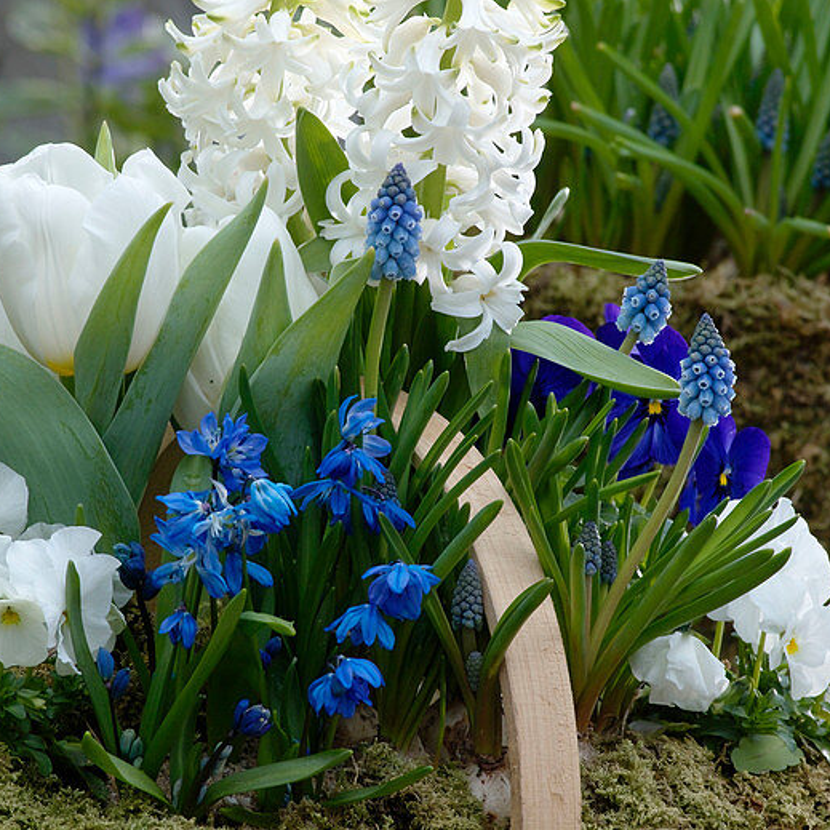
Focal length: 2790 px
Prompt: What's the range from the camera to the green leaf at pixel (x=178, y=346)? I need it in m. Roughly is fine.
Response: That's 0.88 metres.

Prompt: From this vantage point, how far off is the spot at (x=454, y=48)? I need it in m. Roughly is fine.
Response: Looks like 0.85 metres.

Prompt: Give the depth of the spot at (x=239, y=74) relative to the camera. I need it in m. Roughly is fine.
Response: Looks like 0.90 metres.

